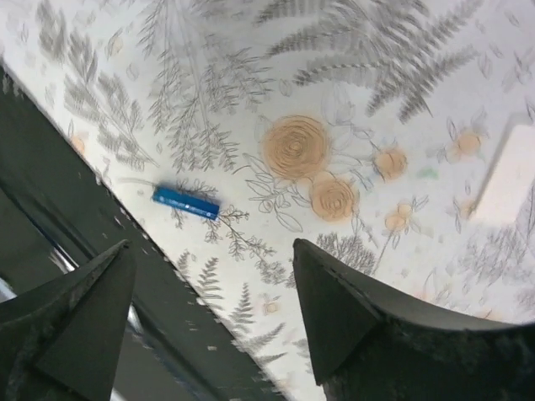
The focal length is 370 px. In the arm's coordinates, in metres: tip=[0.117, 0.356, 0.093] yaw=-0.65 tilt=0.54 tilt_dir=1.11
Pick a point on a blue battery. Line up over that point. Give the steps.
Blue battery: at (166, 196)
Going straight down, the gripper lands at: (231, 184)
Gap right in the picture ≈ -0.040 m
Gap up in the picture ≈ -0.008 m
Picture right, in the arm's axes = (cos(yaw), sin(yaw)) = (cos(-0.65), sin(-0.65)) = (0.796, -0.605)
Picture up, in the arm's axes = (-sin(yaw), cos(yaw)) = (0.605, 0.796)
Move = gap right · picture right + gap up · picture up = -0.040 · (0.796, -0.605) + (-0.008) · (0.605, 0.796) = (-0.037, 0.018) m
Target = tip + move = (0.117, 0.356) + (-0.037, 0.018) = (0.080, 0.374) m
Distance to move = √((-0.037)² + 0.018²) = 0.041 m
Lined up to begin with (within 0.02 m)? 0.041 ≥ 0.02, so no
